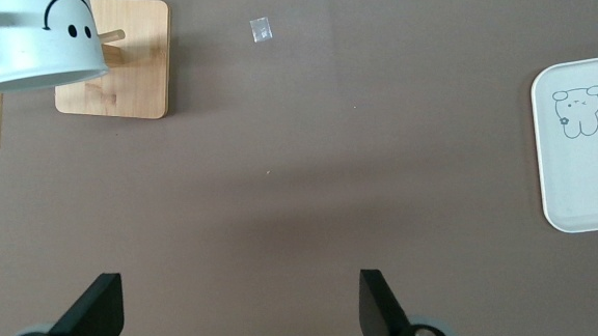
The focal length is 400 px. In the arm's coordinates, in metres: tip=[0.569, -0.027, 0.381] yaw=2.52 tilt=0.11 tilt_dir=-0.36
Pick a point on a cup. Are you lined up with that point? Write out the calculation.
Cup: pixel (31, 38)
Going straight down, the gripper lands at: (292, 141)
Error right in the picture ≈ -0.163 m
Error up in the picture ≈ 0.112 m
Picture right, in the arm's axes = (cos(yaw), sin(yaw)) = (cos(2.52), sin(2.52)) = (-0.813, 0.582)
Picture up, in the arm's axes = (-sin(yaw), cos(yaw)) = (-0.582, -0.813)
Move = error right · picture right + error up · picture up = -0.163 · (-0.813, 0.582) + 0.112 · (-0.582, -0.813) = (0.067, -0.186) m
Target = tip + move = (0.569, -0.027) + (0.067, -0.186) = (0.636, -0.213) m
Distance to move = √(0.067² + (-0.186)²) = 0.198 m
Lined up (within 0.02 m)? 0.198 ≥ 0.02, so no
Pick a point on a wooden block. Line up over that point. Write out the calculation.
Wooden block: pixel (133, 90)
Going straight down, the gripper lands at: (292, 141)
Error right in the picture ≈ -0.220 m
Error up in the picture ≈ 0.071 m
Picture right, in the arm's axes = (cos(yaw), sin(yaw)) = (cos(2.52), sin(2.52)) = (-0.813, 0.582)
Picture up, in the arm's axes = (-sin(yaw), cos(yaw)) = (-0.582, -0.813)
Move = error right · picture right + error up · picture up = -0.220 · (-0.813, 0.582) + 0.071 · (-0.582, -0.813) = (0.138, -0.186) m
Target = tip + move = (0.569, -0.027) + (0.138, -0.186) = (0.707, -0.213) m
Distance to move = √(0.138² + (-0.186)²) = 0.232 m
Already lined up (within 0.02 m)? 0.232 ≥ 0.02, so no
